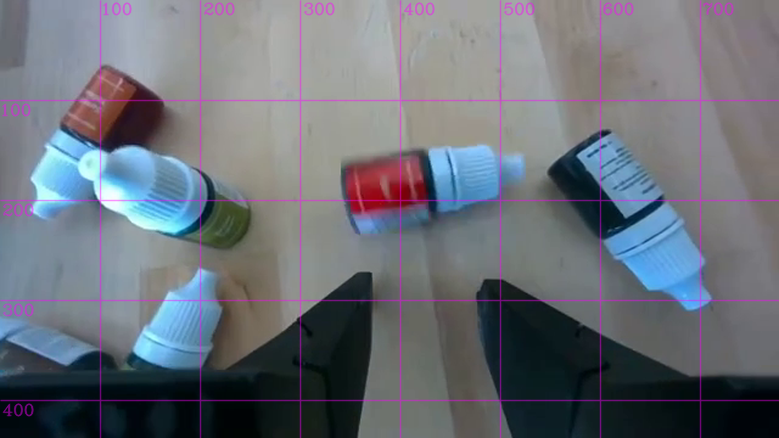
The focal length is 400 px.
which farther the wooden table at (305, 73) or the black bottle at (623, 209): wooden table
